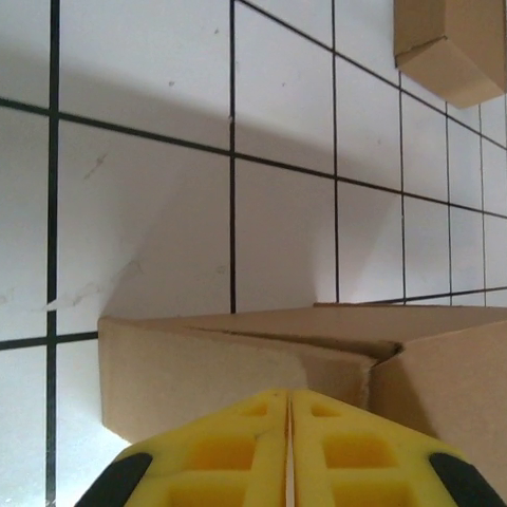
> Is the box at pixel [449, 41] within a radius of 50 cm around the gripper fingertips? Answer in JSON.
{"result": true}
